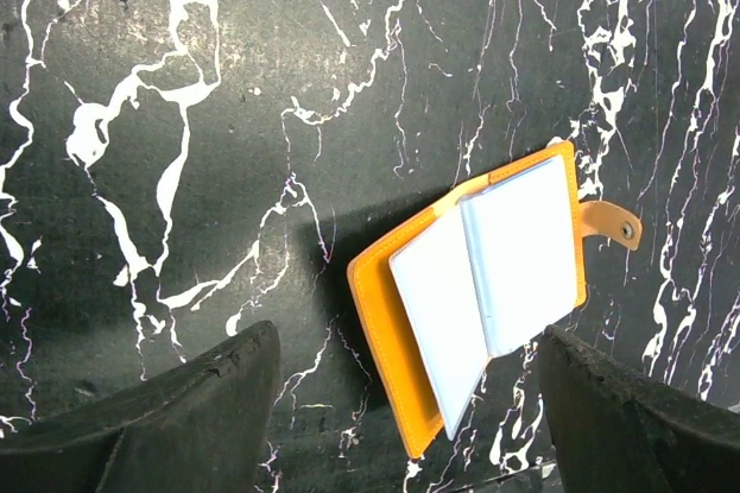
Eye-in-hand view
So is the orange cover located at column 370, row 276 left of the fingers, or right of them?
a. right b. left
b. left
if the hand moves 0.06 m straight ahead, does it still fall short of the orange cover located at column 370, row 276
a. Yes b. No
b. No
